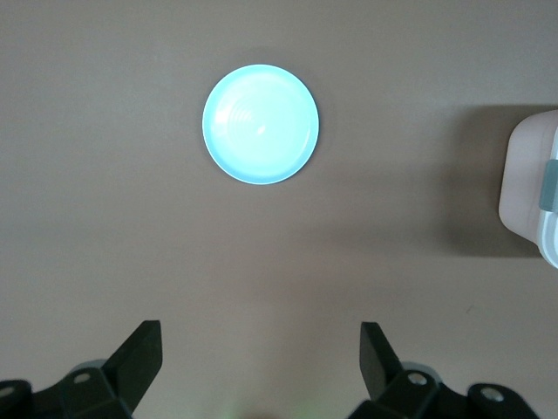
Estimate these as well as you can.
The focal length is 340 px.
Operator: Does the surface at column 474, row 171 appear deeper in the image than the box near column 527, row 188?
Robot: yes
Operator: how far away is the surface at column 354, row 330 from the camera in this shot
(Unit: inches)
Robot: Close to 24.8 inches.
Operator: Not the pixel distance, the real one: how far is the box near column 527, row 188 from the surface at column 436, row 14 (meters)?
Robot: About 0.295 meters, straight-line.
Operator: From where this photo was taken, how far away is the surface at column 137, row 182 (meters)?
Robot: About 0.578 meters from the camera.
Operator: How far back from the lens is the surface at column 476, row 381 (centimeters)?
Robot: Approximately 64.9 centimeters.
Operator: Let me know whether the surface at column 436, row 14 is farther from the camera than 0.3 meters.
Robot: yes
